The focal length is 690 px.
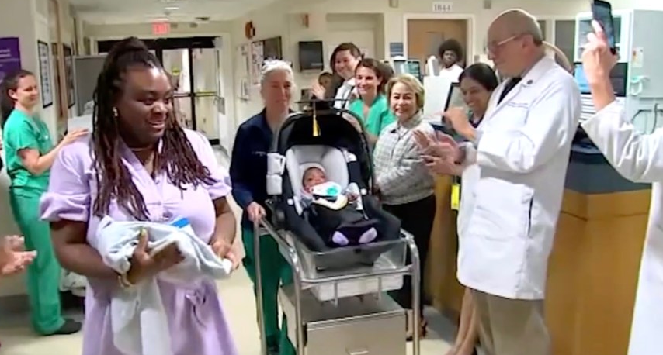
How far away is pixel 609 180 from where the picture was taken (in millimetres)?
2715

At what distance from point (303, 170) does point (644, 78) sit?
4953 millimetres

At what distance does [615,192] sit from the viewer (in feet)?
8.87

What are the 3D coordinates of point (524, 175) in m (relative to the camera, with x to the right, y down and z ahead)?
(0.63, -0.01, 2.28)

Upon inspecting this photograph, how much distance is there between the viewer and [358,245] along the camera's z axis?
237 cm

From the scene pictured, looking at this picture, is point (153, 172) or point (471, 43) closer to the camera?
point (153, 172)

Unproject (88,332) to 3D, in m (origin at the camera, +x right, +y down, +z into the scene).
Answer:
(-0.61, 0.39, 1.72)

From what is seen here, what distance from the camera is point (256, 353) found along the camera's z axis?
11.6 ft

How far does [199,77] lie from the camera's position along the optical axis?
13.6 m

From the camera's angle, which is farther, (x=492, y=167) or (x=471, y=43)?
(x=471, y=43)

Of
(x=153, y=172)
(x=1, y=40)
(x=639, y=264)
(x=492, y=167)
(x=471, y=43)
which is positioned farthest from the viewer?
(x=471, y=43)

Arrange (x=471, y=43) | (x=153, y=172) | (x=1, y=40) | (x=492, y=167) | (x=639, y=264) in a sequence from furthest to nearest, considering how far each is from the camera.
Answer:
(x=471, y=43) > (x=1, y=40) > (x=639, y=264) > (x=492, y=167) > (x=153, y=172)

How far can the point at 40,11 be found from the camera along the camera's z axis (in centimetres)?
474

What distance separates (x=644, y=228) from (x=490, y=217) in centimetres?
84

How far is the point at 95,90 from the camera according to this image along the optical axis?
179 centimetres

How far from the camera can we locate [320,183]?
2.81 meters

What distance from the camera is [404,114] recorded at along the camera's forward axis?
3.36 meters

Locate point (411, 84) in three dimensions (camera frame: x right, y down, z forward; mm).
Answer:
(379, -442, 3326)

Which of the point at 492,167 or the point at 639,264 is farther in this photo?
the point at 639,264

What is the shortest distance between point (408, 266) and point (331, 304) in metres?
0.33

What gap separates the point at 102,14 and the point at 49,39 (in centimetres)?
501

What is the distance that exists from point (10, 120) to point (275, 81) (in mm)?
1602

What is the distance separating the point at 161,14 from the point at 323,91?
5.26m
